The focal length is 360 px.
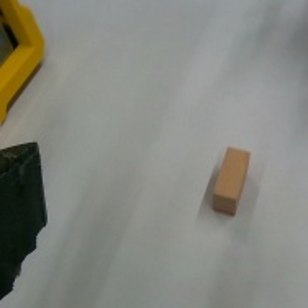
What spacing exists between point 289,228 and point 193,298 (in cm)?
7.2

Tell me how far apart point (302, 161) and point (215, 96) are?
8.7cm

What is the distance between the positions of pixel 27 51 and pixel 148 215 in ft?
0.586

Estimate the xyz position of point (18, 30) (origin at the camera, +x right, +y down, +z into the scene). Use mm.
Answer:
(-110, -101, 298)

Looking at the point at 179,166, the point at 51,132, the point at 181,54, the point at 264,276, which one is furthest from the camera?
the point at 181,54

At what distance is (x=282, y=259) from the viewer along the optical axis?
20.7 centimetres

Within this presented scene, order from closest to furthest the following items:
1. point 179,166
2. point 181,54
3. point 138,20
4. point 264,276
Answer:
point 264,276
point 179,166
point 181,54
point 138,20

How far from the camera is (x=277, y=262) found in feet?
0.678

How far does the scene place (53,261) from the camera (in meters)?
0.228

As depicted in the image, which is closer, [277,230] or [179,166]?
[277,230]

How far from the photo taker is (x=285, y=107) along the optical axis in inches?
10.60

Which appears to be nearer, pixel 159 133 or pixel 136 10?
pixel 159 133

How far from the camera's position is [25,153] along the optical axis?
0.085 metres

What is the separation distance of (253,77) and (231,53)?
3.5 cm

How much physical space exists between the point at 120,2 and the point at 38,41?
10.7 centimetres

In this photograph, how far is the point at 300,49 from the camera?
0.301 m

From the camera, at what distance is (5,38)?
11.78 inches

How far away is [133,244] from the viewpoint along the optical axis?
0.226m

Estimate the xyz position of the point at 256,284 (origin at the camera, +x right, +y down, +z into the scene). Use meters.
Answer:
(0.059, 0.075, 0.202)

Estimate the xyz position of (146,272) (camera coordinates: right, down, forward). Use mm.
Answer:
(-4, 71, 216)

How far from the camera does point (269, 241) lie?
214 millimetres

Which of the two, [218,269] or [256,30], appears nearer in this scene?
[218,269]

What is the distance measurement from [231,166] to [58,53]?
0.687 ft
